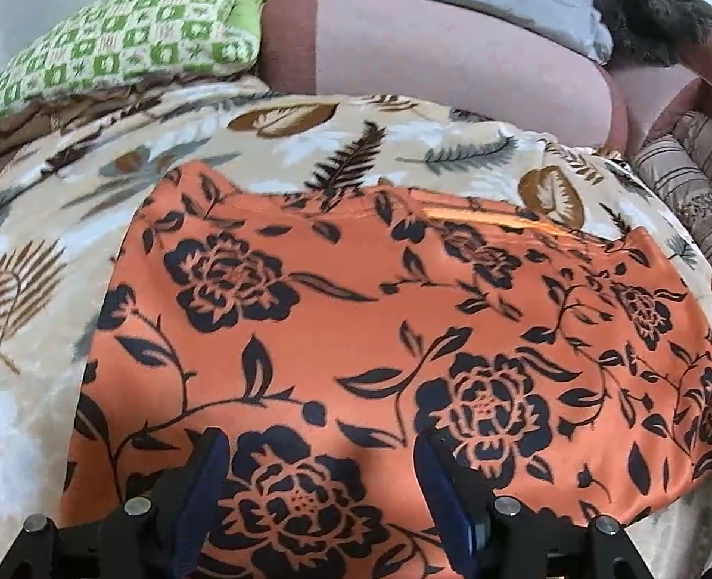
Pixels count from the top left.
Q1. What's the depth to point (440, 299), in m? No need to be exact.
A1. 0.21 metres

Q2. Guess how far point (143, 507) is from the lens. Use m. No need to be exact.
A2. 0.06 metres

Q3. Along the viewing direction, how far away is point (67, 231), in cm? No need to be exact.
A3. 24 centimetres

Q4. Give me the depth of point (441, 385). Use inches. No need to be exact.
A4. 7 inches

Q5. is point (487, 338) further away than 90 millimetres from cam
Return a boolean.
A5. true

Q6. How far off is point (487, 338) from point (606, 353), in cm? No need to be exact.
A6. 10 centimetres

